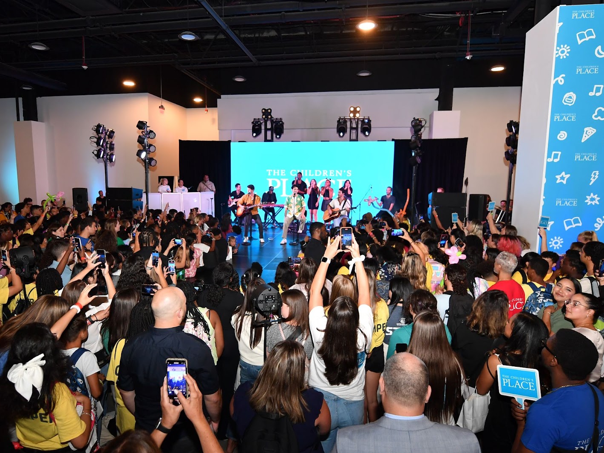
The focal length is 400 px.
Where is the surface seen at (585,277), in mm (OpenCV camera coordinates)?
(2504, 448, 3619)

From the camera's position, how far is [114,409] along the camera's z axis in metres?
3.43

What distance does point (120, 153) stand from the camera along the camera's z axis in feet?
47.6

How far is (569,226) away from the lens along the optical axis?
612 centimetres

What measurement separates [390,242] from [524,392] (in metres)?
3.50

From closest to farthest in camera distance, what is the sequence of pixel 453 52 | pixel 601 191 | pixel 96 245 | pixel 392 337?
pixel 392 337
pixel 96 245
pixel 601 191
pixel 453 52

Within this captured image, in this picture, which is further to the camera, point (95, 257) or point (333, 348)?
point (95, 257)

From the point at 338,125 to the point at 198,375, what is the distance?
12503 mm

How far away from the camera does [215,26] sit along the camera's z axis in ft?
29.5

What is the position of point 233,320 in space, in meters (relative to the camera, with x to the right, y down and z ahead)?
(-0.49, 0.68, 2.88)

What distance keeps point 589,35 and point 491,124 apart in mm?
8281

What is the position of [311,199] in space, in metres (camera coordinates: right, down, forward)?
(0.29, -0.86, 12.91)

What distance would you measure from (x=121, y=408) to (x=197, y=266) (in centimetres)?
288

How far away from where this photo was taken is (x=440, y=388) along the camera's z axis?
226 centimetres

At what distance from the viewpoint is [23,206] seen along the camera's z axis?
8175 millimetres

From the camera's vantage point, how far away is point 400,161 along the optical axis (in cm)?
1365

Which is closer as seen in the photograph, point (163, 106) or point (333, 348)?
point (333, 348)

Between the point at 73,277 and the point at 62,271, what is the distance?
0.42 m

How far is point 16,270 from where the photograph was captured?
3.68 m

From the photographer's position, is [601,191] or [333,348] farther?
[601,191]

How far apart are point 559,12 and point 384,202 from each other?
23.3ft

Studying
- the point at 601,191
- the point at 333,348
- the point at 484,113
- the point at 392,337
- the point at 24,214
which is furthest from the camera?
the point at 484,113

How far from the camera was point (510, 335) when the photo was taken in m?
2.42
